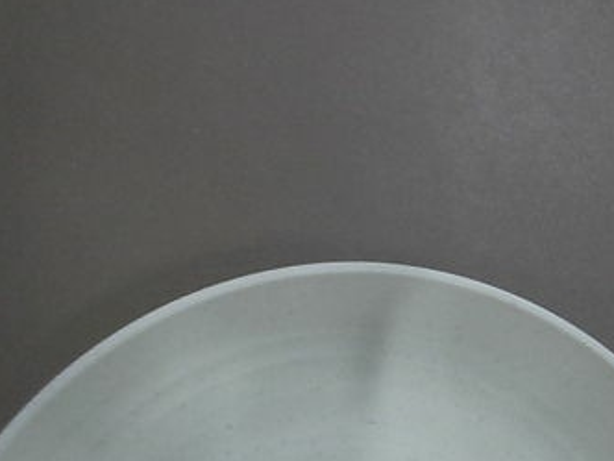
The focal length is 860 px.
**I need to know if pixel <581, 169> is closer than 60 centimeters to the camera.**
yes

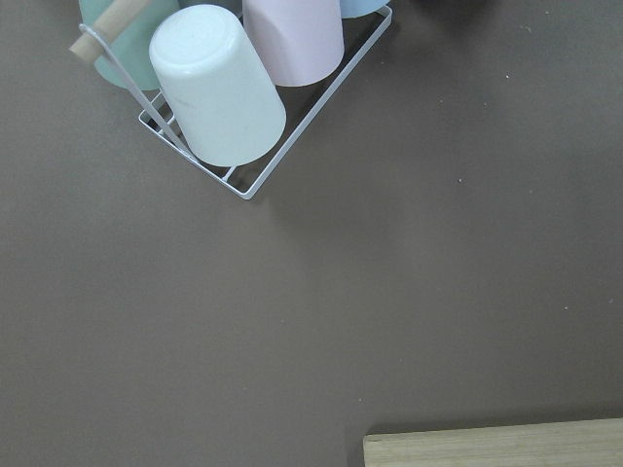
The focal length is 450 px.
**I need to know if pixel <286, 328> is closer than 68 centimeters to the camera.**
yes

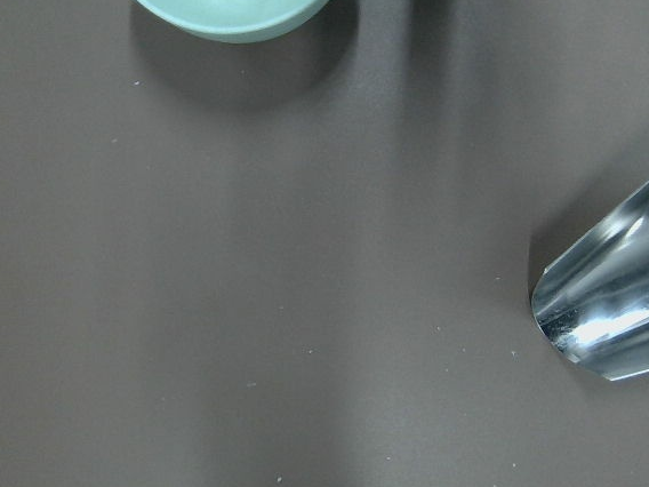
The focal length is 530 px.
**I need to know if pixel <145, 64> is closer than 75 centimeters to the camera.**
yes

